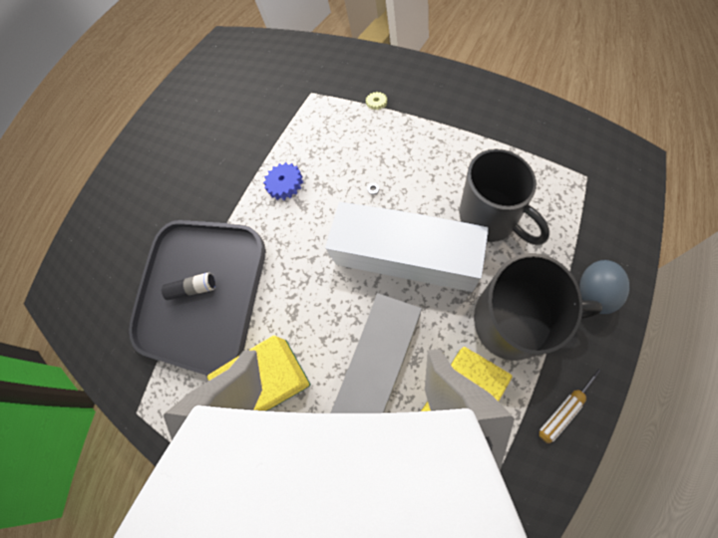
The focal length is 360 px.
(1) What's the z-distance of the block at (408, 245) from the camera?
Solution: About 34cm
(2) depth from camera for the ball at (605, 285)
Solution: About 29cm
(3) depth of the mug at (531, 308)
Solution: About 34cm
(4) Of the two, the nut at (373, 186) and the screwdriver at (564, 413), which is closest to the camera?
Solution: The screwdriver
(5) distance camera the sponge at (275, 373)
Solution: About 33cm
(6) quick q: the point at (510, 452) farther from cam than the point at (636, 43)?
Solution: No
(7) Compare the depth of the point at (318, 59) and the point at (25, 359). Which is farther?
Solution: The point at (25, 359)
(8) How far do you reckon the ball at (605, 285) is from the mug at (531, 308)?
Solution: About 8cm
